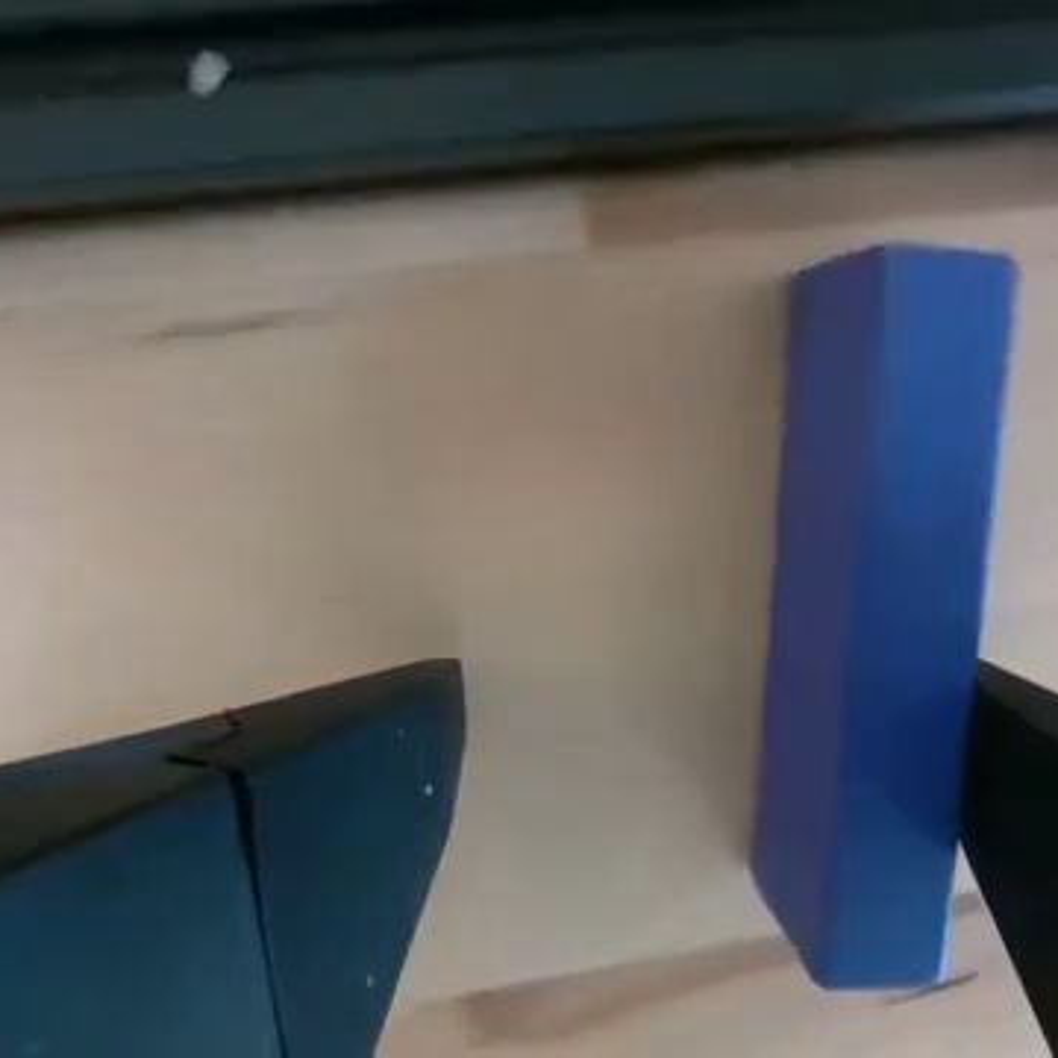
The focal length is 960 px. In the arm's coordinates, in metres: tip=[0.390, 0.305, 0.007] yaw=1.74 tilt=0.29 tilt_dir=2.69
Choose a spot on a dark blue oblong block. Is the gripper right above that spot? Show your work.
Dark blue oblong block: at (880, 601)
Going straight down, the gripper lands at: (685, 690)
Offset right in the image ≈ 0.015 m
Offset up in the image ≈ 0.015 m
Image right, in the arm's axes = (cos(yaw), sin(yaw)) = (cos(1.74), sin(1.74)) = (-0.168, 0.986)
Image up, in the arm's axes = (-sin(yaw), cos(yaw)) = (-0.986, -0.168)
Move = offset right * image right + offset up * image up = 0.015 * (-0.168, 0.986) + 0.015 * (-0.986, -0.168) = (-0.017, 0.012) m
Goal = tip + move = (0.390, 0.305) + (-0.017, 0.012) = (0.373, 0.317) m
Length of the move = sqrt((-0.017)^2 + 0.012^2) = 0.021 m
Lined up (within 0.02 m)? 0.021 >= 0.02, so no
